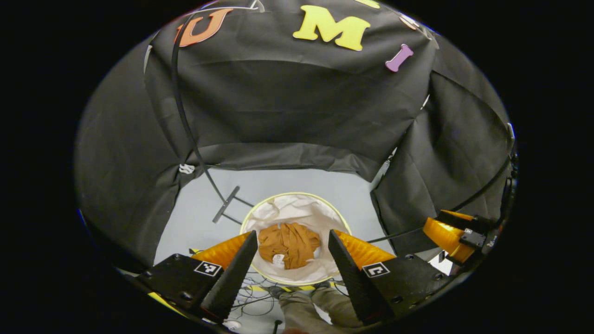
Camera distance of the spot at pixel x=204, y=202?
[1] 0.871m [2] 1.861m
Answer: 1
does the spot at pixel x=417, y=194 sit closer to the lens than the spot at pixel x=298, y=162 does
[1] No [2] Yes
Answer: 2
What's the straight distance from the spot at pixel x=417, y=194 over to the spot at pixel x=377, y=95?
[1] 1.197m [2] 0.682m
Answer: 2
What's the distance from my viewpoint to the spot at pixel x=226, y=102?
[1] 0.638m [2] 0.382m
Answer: 1
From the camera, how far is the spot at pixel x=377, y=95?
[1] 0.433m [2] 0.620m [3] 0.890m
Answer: 2
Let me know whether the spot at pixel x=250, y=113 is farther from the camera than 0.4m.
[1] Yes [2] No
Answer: 1
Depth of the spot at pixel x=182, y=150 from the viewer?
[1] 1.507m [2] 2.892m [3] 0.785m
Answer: 3
